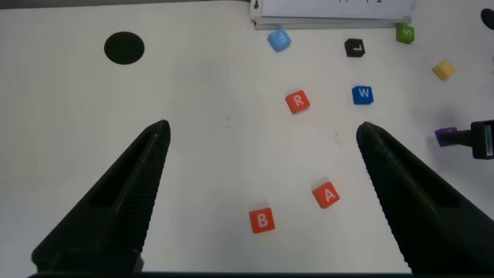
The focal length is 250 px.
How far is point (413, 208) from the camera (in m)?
0.082
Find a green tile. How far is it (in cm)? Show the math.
Location: (404, 33)
Edge pixels: (405, 24), (405, 43)
Size in the image = 43 − 24 = 19 px
Physical size ≈ 3.8 cm
Distance from the camera = focal length × physical size ÷ size in the image = 250 × 3.8 ÷ 19 = 50.0 cm
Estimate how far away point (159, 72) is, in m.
0.387
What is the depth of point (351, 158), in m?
0.413
